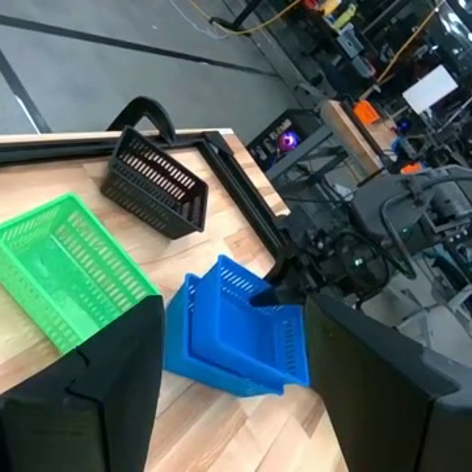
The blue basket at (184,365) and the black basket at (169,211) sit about 210 mm from each other.
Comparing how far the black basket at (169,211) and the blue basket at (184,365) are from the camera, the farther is the black basket.
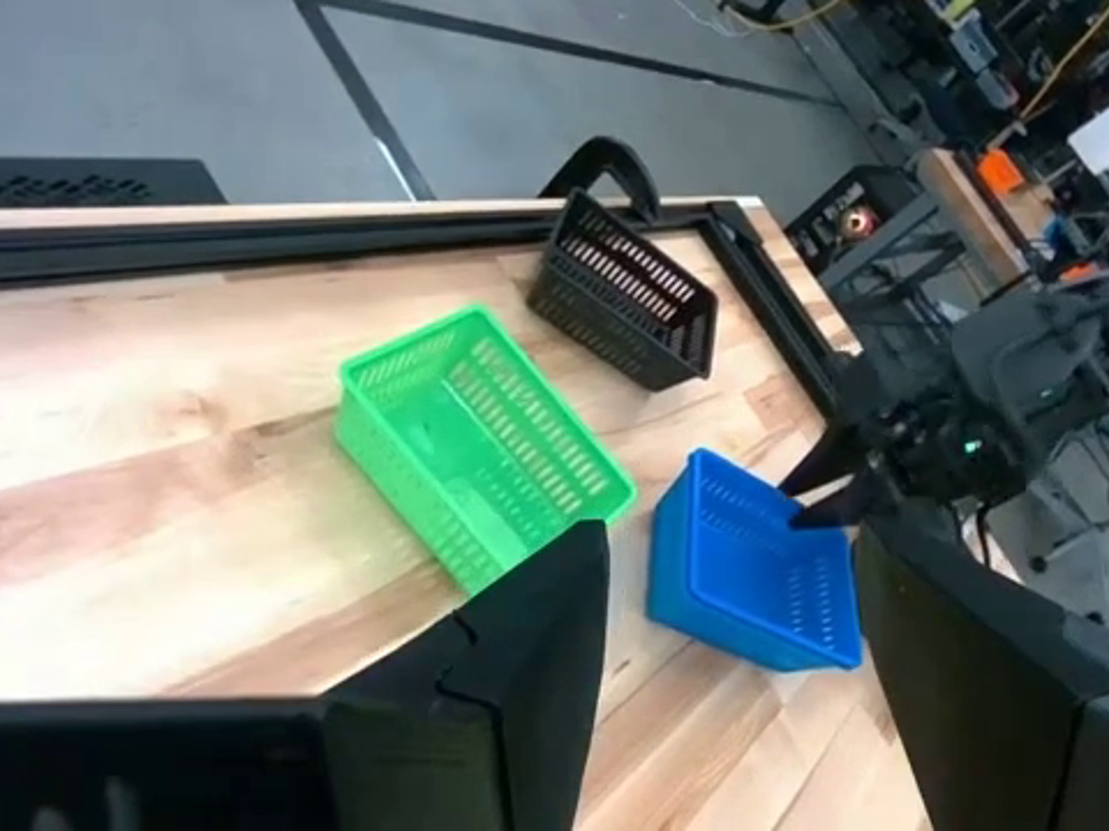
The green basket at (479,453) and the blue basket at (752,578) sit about 223 mm from each other.
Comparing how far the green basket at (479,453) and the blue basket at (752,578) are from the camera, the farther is the blue basket.
